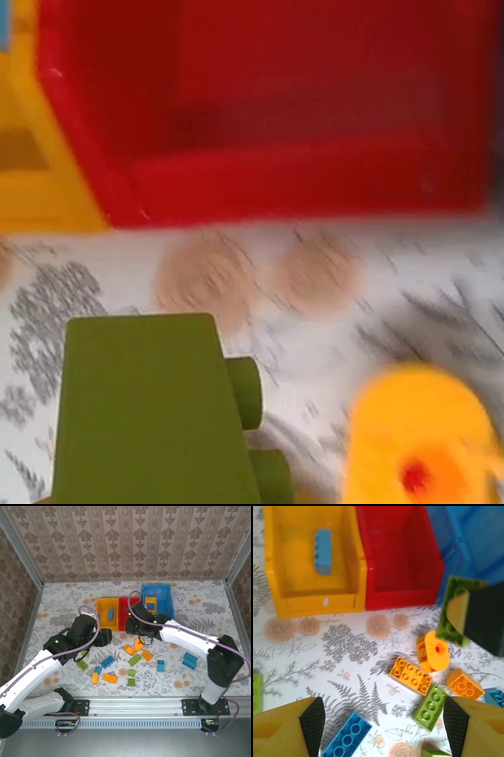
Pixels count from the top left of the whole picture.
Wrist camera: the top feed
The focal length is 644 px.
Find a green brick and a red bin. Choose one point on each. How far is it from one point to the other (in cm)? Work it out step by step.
Green brick: pixel (156, 463), depth ≈ 6.2 cm
Red bin: pixel (286, 187), depth ≈ 19.4 cm
Offset across the image ≈ 6.0 cm
Depth offset = 19.4 - 6.2 = 13.2 cm
Distance = sqrt(offset across the image^2 + depth offset^2) = sqrt(6.0^2 + 13.2^2) = 14.5 cm
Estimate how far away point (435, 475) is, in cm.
17.8
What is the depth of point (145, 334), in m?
0.080
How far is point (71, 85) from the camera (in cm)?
18.9
